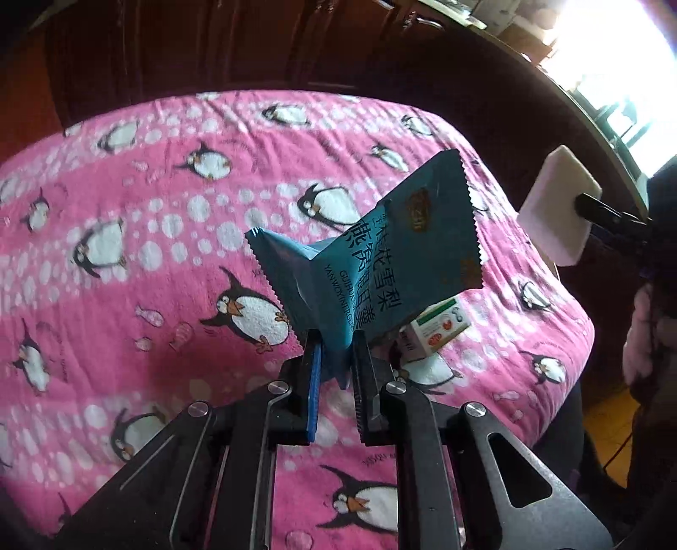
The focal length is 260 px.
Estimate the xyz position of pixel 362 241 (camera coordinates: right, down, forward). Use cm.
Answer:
(1.2, -1.6, 11.5)

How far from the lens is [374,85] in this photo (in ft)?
3.775

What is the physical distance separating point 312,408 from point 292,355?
0.085m

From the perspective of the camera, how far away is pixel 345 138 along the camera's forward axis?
258mm

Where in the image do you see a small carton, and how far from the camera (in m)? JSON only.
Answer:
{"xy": [432, 334], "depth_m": 0.160}

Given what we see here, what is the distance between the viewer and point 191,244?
163 mm

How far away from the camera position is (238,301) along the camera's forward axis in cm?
15.9

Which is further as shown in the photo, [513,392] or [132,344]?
[513,392]

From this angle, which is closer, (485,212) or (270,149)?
(270,149)

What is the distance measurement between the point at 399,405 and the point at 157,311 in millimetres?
150

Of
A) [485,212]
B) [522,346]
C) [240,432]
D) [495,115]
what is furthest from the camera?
[495,115]

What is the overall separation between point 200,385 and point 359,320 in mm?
101

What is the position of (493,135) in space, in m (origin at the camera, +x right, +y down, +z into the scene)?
(0.806, -0.721, 1.000)

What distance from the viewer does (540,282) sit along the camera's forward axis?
0.845ft

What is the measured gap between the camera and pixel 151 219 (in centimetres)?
15.9

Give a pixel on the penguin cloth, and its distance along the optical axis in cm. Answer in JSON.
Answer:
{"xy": [126, 211], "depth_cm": 15.4}

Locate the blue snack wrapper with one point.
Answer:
(372, 261)

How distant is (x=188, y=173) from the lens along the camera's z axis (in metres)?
0.184

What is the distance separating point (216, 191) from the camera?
7.31 inches

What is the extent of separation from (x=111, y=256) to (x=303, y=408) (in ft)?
0.574
